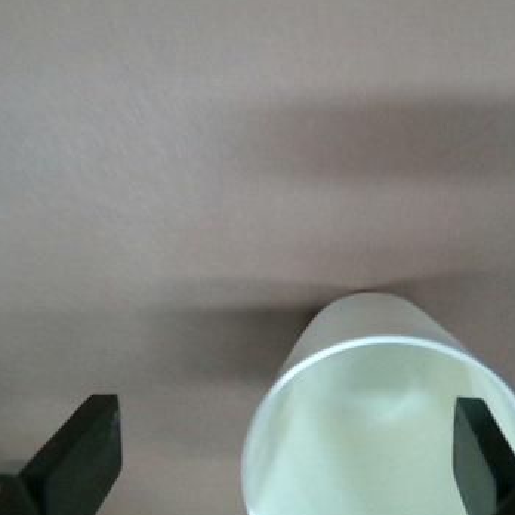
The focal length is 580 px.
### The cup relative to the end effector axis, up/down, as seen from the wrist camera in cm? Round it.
3 centimetres down

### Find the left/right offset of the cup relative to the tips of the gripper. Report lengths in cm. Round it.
2 centimetres to the right

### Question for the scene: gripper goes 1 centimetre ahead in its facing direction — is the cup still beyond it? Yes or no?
yes

